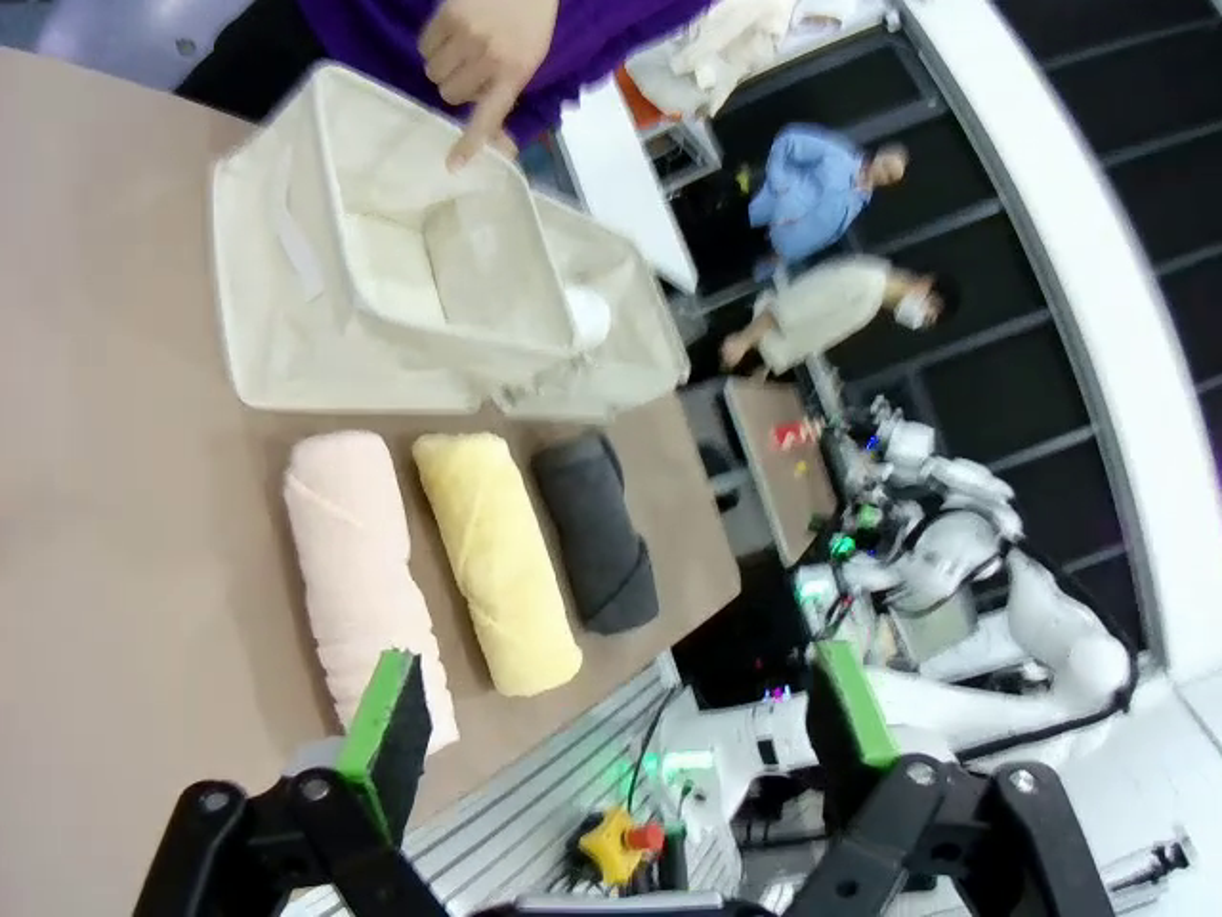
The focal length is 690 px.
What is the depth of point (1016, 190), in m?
3.384
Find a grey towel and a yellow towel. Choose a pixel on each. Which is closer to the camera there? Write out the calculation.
Grey towel: at (579, 472), depth: about 69.8 cm
Yellow towel: at (468, 472), depth: about 54.1 cm
Comparison: 54.1 < 69.8
Closer to the camera: yellow towel
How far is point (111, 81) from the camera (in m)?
0.369
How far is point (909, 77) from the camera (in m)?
3.777
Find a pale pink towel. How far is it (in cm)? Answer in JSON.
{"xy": [340, 486], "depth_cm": 41.6}
